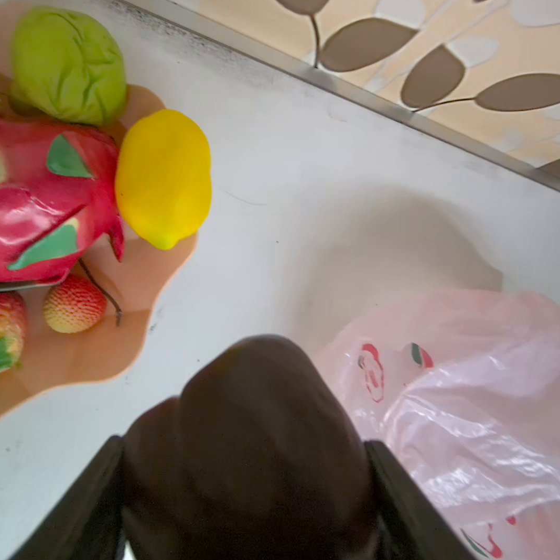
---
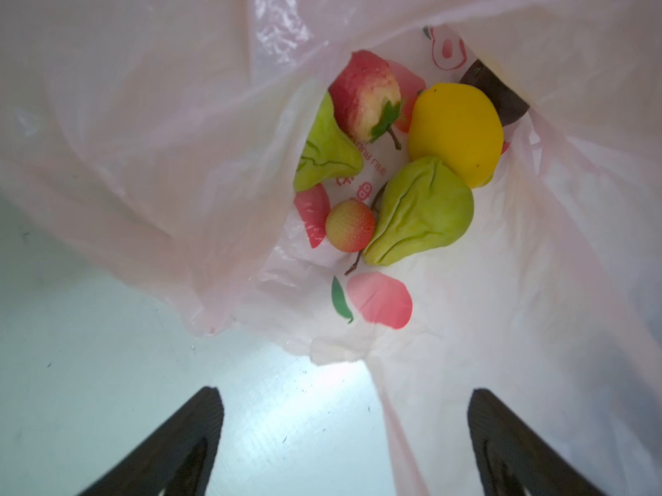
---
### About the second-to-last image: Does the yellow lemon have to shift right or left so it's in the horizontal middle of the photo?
Right

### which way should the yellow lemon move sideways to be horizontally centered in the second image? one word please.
Left

